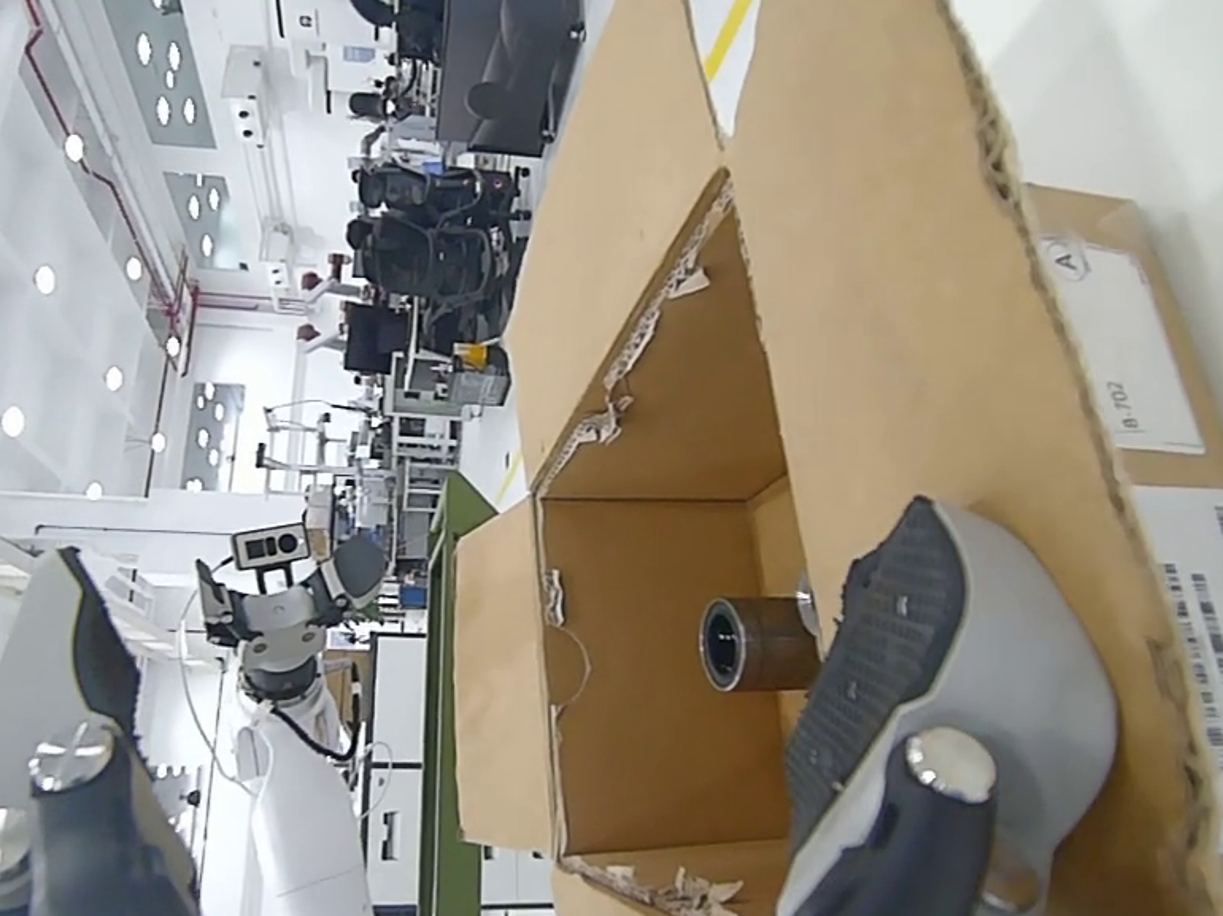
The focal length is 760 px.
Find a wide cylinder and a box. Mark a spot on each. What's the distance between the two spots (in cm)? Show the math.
Wide cylinder: pixel (753, 642), depth: about 42.3 cm
Box: pixel (696, 432), depth: about 41.4 cm
Offset in the image plane: about 12.2 cm
Depth offset = 42.3 - 41.4 = 0.9 cm
Distance = sqrt(offset in the image plane^2 + depth offset^2) = sqrt(12.2^2 + 0.9^2) = 12.2 cm
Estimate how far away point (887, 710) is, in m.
0.080
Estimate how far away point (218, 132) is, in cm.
699.7
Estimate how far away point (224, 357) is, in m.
7.589
